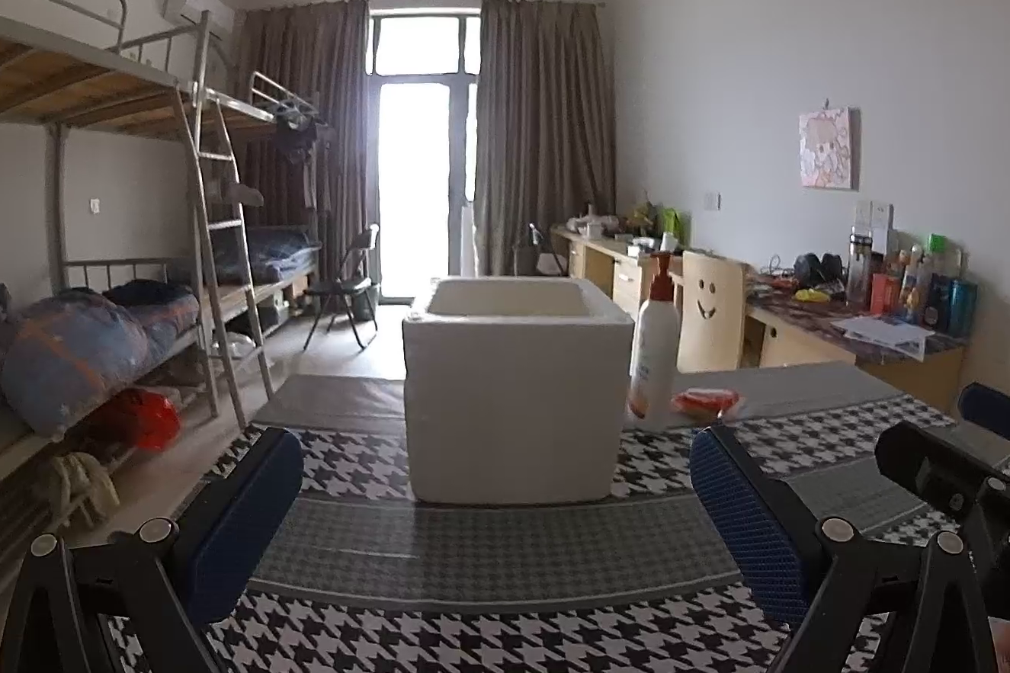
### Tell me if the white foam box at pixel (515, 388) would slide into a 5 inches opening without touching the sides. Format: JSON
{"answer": false}

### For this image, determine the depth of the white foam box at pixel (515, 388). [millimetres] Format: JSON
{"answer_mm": 340}

